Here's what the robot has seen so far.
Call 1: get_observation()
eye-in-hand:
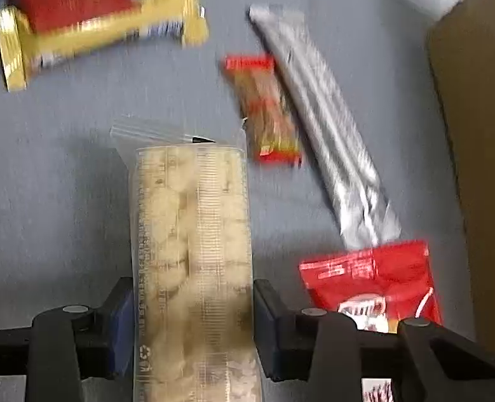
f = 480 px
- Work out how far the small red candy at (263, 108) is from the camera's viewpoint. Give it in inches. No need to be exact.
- 10 inches.
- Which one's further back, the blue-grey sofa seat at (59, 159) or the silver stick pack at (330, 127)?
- The silver stick pack.
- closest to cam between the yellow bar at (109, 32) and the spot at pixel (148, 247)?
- The spot at pixel (148, 247).
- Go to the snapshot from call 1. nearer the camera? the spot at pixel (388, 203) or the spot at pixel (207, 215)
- The spot at pixel (207, 215).
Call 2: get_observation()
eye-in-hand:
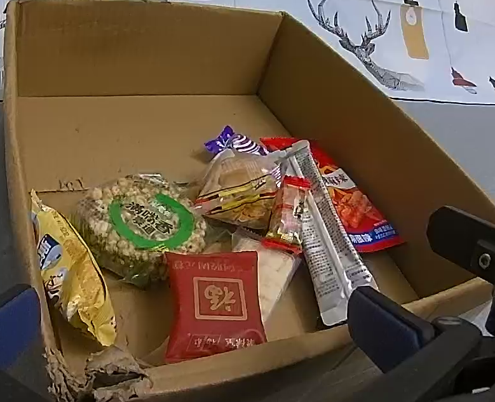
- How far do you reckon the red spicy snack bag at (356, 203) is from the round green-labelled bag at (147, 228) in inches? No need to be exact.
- 7 inches.
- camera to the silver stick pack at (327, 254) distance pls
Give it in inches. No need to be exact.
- 13 inches.
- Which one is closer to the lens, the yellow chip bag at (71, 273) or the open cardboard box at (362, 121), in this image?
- The yellow chip bag.
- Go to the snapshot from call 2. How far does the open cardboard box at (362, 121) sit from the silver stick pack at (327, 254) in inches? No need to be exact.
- 5 inches.
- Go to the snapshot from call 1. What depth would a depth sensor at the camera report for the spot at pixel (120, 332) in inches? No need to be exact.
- 4 inches.
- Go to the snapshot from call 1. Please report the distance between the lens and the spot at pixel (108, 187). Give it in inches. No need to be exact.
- 8 inches.
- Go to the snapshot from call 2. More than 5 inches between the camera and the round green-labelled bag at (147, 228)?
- Yes.
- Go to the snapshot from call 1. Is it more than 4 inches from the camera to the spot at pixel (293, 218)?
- Yes.
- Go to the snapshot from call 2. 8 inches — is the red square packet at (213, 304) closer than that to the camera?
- No.
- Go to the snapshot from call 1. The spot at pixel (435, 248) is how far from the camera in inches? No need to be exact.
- 11 inches.
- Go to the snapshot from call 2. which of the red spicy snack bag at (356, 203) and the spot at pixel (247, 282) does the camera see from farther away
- The red spicy snack bag at (356, 203).
